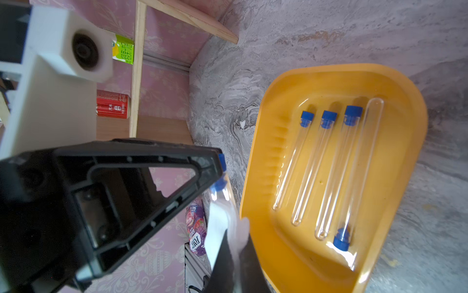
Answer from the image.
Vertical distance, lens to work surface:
22.5 centimeters
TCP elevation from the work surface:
17.1 centimeters
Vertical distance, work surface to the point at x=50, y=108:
26.2 centimeters
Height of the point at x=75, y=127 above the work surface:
25.3 centimeters
